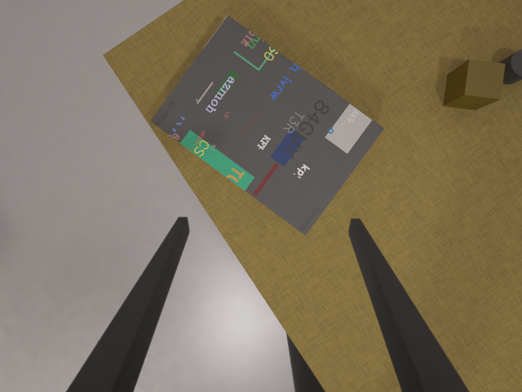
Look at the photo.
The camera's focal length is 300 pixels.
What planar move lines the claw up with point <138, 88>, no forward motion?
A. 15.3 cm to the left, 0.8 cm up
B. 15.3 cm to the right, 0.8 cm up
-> A
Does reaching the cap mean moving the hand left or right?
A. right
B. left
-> A
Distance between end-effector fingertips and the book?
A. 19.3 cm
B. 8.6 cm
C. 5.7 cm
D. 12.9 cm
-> A
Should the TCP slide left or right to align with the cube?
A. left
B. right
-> B
